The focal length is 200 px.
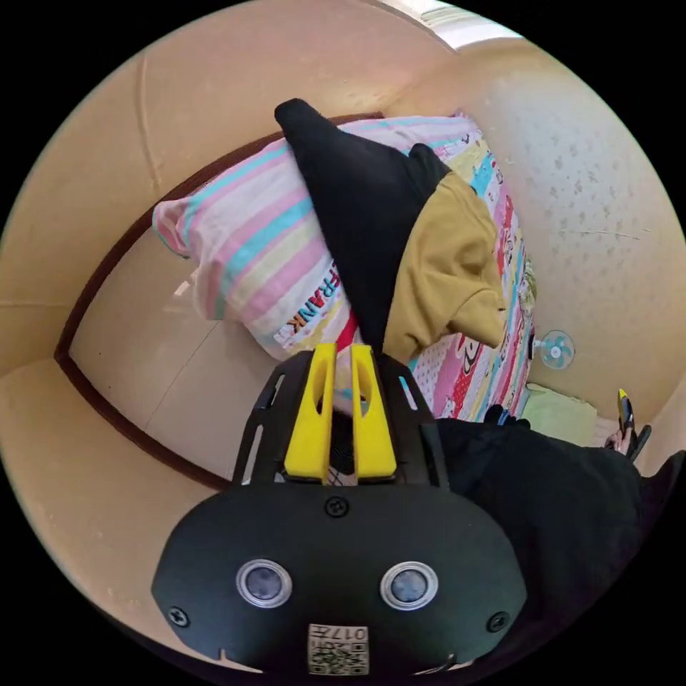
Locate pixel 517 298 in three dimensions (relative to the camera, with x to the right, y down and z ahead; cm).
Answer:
(115.1, -33.7, 102.9)

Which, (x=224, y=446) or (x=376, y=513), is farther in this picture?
(x=224, y=446)

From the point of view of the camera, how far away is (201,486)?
69.6cm

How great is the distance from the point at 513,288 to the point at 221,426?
1.786 meters

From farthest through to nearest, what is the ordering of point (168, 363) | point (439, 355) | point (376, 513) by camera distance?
point (168, 363) → point (439, 355) → point (376, 513)

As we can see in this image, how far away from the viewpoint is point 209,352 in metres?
0.783

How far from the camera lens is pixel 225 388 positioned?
2.713 ft

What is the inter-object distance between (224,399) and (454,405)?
0.950 m

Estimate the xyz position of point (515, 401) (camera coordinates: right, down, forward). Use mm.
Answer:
(1549, 472, 1404)

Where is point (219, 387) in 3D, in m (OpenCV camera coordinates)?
(-0.571, 0.177, 0.811)

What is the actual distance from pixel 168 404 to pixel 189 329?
0.359m

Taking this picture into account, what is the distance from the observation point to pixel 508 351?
3.313 feet

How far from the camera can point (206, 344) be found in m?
0.774

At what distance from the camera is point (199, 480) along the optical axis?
707 mm

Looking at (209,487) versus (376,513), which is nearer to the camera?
(376,513)

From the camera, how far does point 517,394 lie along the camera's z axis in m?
1.403

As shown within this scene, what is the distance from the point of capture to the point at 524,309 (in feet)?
3.804

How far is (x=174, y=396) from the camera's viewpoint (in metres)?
0.708

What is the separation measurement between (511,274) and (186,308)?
171.4 cm

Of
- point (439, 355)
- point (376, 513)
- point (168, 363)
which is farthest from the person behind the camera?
point (168, 363)

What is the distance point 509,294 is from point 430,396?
36.15 inches

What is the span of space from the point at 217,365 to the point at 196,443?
406mm

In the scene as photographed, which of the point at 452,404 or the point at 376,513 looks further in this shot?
the point at 452,404
